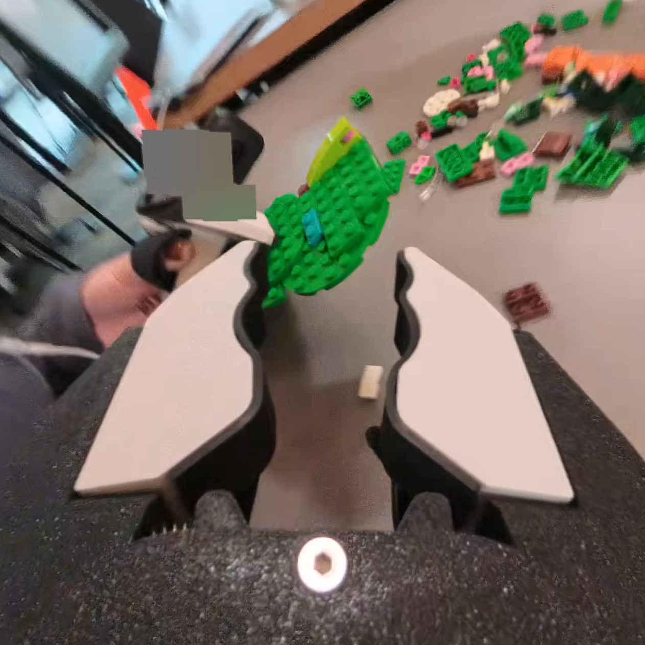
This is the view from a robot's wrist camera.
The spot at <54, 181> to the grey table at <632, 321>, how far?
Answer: 73.4 inches
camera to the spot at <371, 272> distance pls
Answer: 9.9 inches
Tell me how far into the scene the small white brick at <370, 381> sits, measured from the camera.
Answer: 8.2 inches
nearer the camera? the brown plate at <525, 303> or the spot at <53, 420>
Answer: the spot at <53, 420>
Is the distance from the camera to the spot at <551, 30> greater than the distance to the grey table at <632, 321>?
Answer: yep
